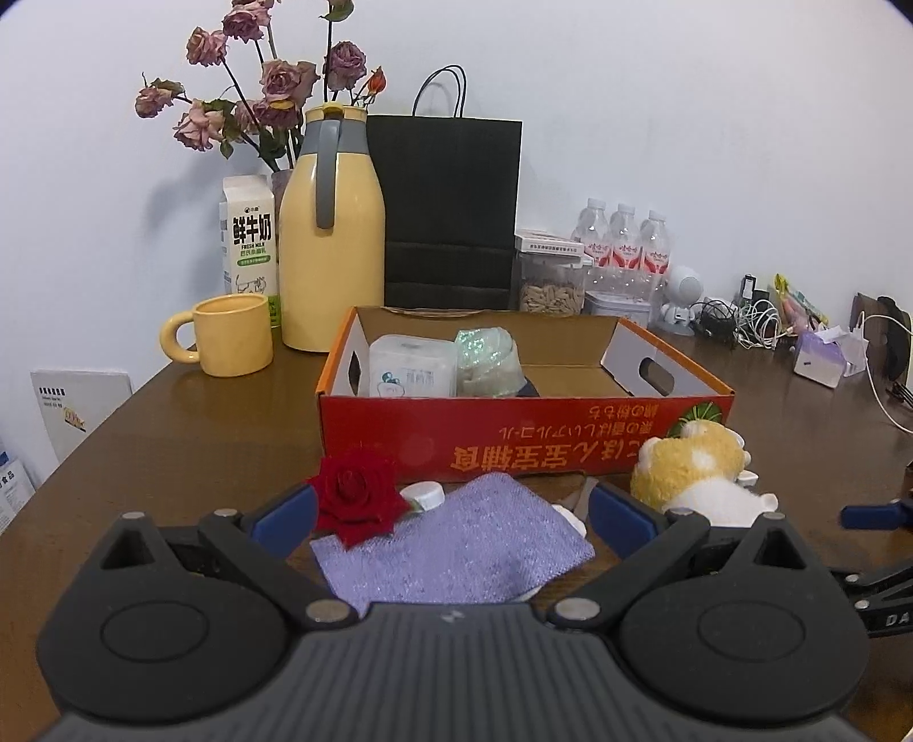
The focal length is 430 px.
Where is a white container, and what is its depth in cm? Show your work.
Position in the image: (404, 364)
Edges: (368, 366), (455, 366)
Size in pixels = 455 - 368 = 87 px
Real size ≈ 6.3 cm
Depth = focal length · real size / size in pixels = 430 · 6.3 / 87 = 31.1 cm
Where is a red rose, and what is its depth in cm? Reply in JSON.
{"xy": [359, 500], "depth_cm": 21.9}
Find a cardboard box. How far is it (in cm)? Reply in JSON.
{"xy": [591, 418], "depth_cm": 28.5}
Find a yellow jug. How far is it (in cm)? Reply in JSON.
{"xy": [331, 214], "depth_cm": 43.3}
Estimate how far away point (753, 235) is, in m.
0.726
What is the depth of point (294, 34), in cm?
53.0
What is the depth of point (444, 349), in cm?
31.5
